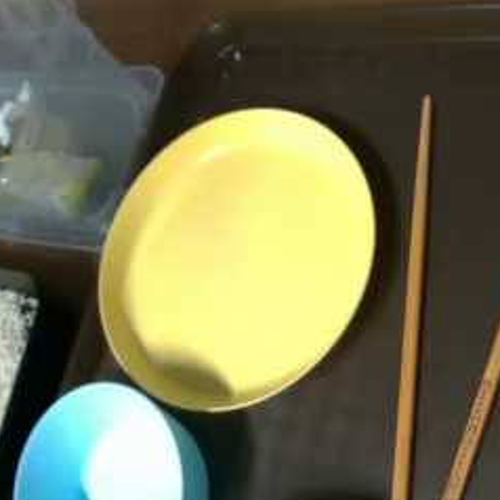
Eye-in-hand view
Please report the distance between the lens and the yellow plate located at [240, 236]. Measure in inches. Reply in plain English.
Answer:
It's about 16.3 inches away.
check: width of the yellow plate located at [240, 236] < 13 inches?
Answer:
yes
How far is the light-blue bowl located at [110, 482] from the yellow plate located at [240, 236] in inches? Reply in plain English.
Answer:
They're about 6.7 inches apart.
